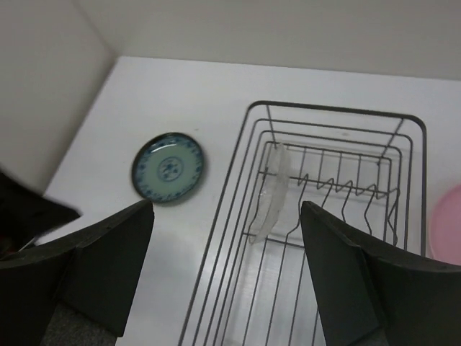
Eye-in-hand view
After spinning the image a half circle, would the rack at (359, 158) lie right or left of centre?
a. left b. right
a
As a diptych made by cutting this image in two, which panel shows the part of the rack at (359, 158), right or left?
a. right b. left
a
